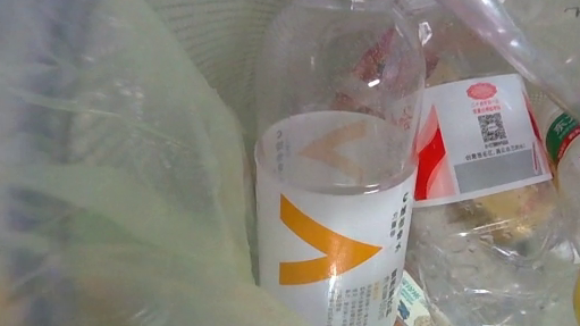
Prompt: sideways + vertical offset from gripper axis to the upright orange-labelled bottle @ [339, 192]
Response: 0.6 cm to the left, 3.1 cm down

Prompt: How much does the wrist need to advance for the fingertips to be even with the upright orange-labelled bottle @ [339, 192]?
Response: 5.7 cm

